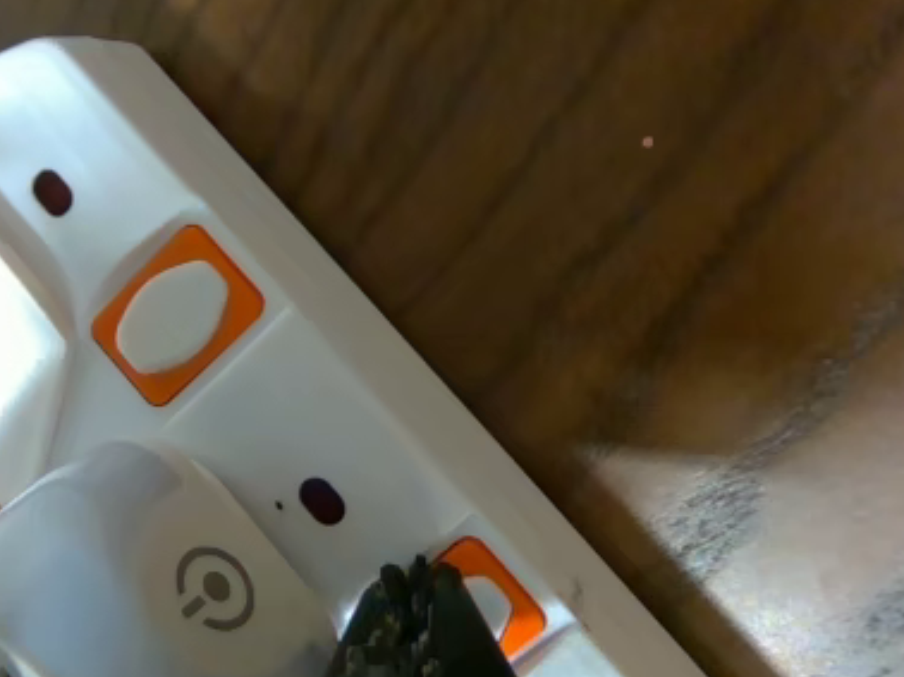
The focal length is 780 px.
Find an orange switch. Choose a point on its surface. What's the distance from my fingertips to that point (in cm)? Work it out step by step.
Where the fingertips would meet: at (381, 650), depth ~ 9.5 cm
Orange switch: at (185, 307), depth ~ 10.2 cm
Forward = object depth - fingertip depth = 10.2 - 9.5 = 0.7 cm
Right of the fingertips ~ -2.6 cm
Down from the fingertips ~ -4.2 cm
Straight-line distance = sqrt(forward**2 + right**2 + down**2) = sqrt(0.7**2 + (-2.6)**2 + (-4.2)**2) = 5.0 cm
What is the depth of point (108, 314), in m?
0.104
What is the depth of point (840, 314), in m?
0.090
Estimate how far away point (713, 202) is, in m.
0.092
